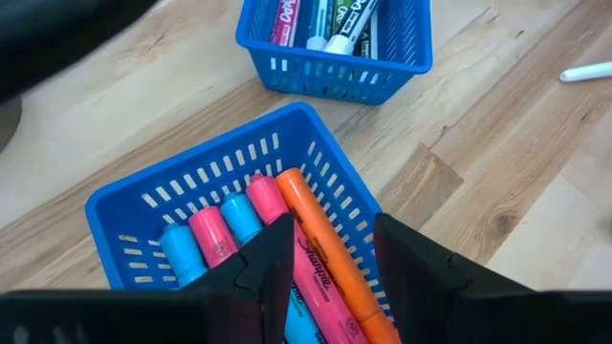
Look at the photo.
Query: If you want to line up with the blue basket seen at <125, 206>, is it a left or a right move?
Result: left
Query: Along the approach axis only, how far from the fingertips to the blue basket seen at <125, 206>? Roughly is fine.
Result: about 3 cm
